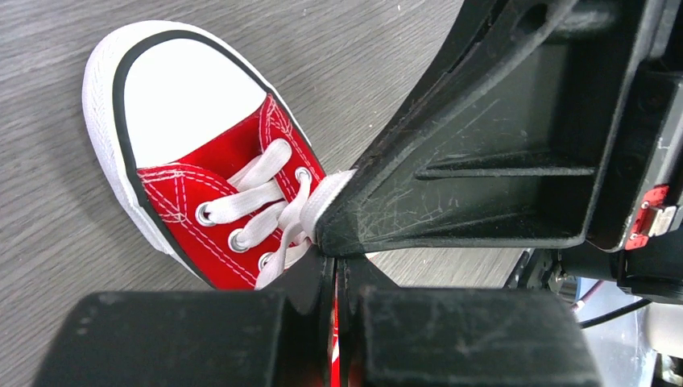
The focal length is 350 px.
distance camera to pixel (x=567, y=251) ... 0.410 m
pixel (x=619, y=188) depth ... 0.095 m
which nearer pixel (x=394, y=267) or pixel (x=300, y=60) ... pixel (x=300, y=60)
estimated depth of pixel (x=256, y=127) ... 0.155 m
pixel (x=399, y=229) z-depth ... 0.107 m
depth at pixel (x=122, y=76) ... 0.120 m
